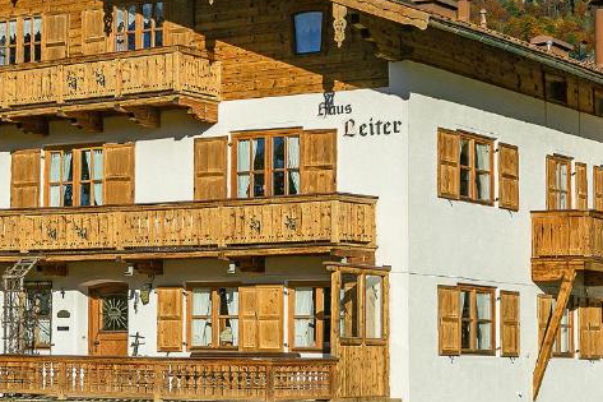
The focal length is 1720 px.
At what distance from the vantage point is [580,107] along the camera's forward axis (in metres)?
35.6

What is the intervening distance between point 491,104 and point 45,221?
8.77 m

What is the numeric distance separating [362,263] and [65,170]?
7.75 metres

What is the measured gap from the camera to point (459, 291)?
102ft

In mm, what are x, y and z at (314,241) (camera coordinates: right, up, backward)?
(217, -693, -29235)

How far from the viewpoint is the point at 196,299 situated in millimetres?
32264

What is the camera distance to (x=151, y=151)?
33.2 m

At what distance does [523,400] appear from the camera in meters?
33.1

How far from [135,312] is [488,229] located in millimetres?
6921

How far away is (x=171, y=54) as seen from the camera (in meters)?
31.5

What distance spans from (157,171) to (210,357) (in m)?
4.69

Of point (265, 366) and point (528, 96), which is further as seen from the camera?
point (528, 96)

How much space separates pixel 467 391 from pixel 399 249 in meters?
3.28

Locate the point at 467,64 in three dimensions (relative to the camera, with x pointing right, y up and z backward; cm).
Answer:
(307, 253, -3175)

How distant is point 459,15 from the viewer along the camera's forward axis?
1379 inches

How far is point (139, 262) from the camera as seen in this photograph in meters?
32.4

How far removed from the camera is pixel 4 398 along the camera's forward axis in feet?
102

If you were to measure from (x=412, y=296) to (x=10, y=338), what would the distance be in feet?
27.8

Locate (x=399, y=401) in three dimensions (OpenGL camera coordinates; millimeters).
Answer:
(1696, -3455, -29777)

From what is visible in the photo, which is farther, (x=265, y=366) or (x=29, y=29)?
(x=29, y=29)
